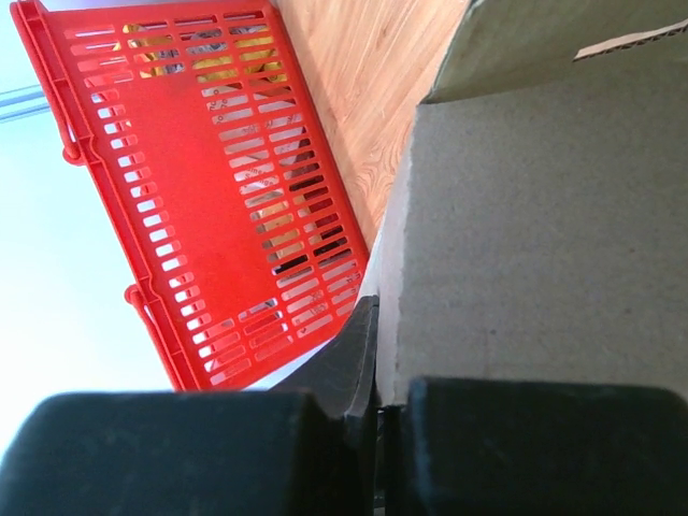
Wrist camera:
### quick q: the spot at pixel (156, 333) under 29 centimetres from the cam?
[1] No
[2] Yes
1

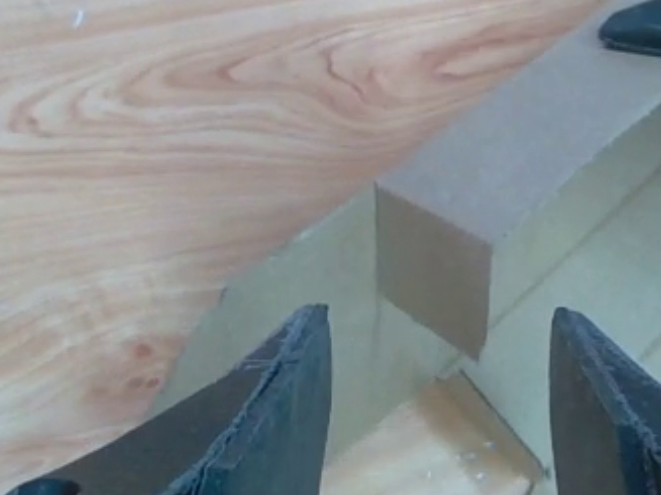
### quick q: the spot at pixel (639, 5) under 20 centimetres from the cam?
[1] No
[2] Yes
1

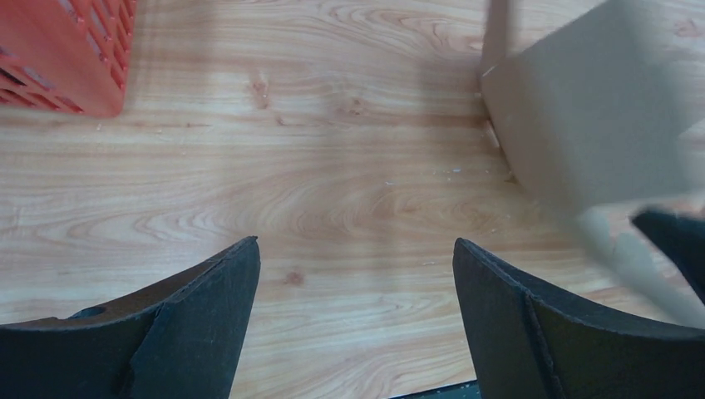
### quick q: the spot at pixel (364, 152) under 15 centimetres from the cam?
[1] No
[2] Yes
1

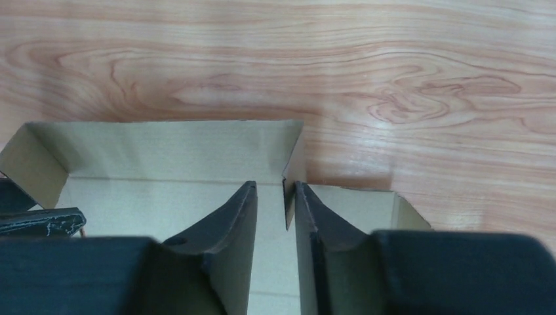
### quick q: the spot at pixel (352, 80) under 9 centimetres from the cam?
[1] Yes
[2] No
2

